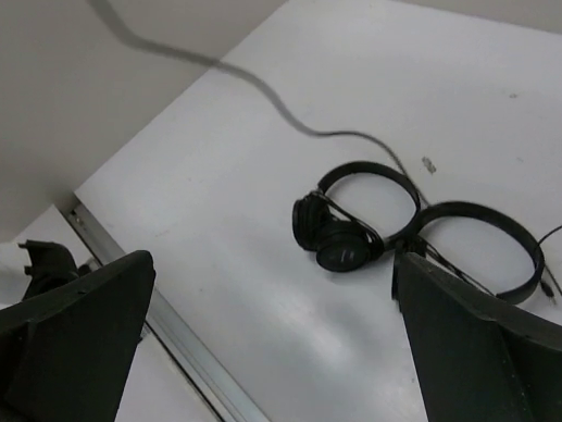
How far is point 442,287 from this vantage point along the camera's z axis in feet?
0.35

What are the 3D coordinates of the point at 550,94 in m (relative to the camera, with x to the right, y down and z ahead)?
(0.381, -0.165, 0.587)

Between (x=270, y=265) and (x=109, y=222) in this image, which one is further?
(x=109, y=222)

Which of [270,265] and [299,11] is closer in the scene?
[270,265]

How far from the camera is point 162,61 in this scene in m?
0.84

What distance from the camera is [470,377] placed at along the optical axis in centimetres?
8.9

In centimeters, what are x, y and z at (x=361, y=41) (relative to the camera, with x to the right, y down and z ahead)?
(15.1, -31.8, 79.3)

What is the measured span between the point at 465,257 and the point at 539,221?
97 mm

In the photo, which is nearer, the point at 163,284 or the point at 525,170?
the point at 525,170

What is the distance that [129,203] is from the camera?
76.3cm

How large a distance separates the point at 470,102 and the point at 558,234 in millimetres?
242

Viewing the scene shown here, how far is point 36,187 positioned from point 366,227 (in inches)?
24.54

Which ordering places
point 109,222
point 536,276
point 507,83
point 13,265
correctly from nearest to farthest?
point 536,276
point 13,265
point 507,83
point 109,222

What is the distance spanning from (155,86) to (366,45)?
0.42m

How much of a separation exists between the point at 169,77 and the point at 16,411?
2.842 ft

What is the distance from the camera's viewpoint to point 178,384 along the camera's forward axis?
536mm

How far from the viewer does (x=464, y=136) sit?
1.961 ft

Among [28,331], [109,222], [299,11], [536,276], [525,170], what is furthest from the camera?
[299,11]

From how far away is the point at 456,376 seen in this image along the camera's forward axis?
0.318 feet

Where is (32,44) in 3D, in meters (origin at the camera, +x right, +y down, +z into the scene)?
(-0.401, -0.269, 0.685)

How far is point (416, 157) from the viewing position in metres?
0.61

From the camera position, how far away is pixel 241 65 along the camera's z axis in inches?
34.67

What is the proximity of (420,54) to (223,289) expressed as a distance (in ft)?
1.67
